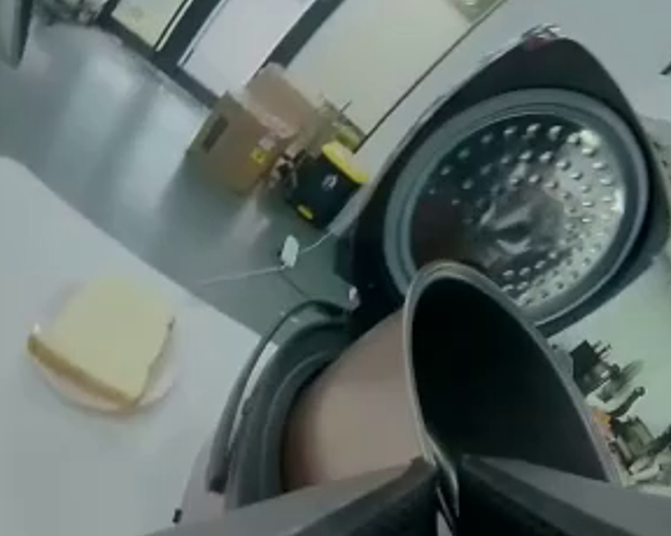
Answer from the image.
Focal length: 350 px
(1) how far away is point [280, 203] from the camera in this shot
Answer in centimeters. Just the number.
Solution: 269.3
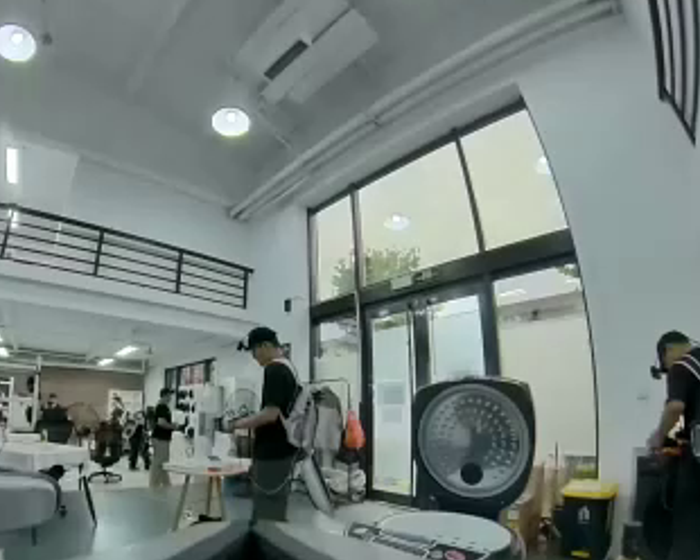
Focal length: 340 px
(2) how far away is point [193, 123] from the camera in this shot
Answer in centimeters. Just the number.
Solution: 526.9
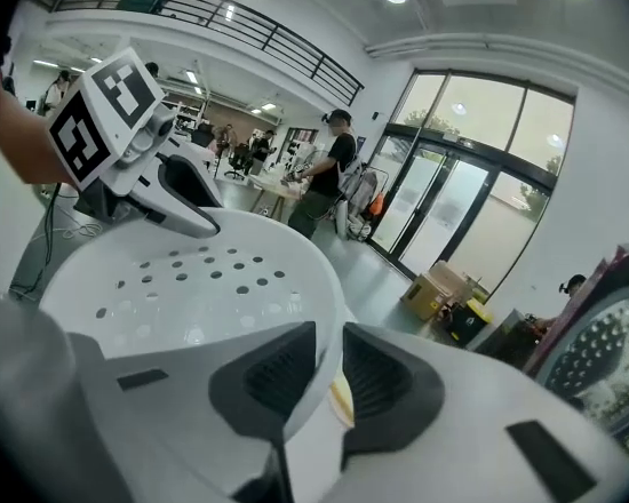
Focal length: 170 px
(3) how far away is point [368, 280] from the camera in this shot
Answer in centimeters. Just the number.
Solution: 241.6
